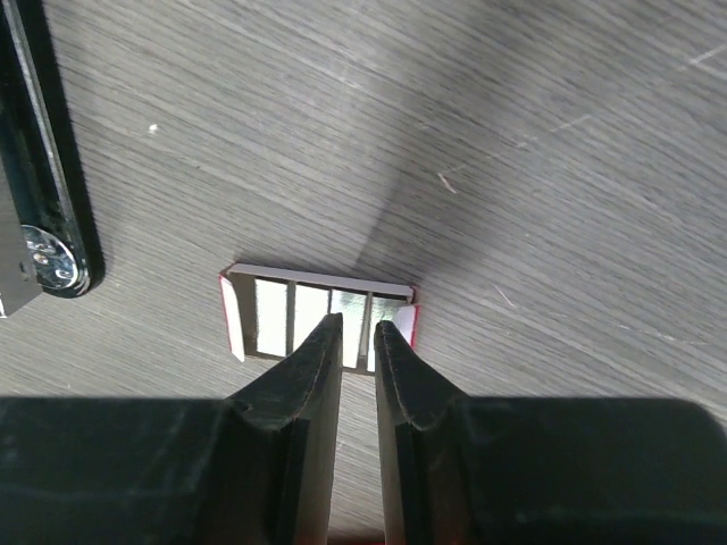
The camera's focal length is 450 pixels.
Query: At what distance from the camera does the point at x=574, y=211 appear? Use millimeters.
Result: Somewhere near 137 mm.
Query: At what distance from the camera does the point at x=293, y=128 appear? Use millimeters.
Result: Somewhere near 136 mm.
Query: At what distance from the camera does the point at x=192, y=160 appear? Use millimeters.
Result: Somewhere near 147 mm.
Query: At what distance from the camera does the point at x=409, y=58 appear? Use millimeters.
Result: Somewhere near 121 mm.
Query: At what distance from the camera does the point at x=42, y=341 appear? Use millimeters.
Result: Somewhere near 210 mm.
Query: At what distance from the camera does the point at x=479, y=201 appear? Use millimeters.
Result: Somewhere near 140 mm.
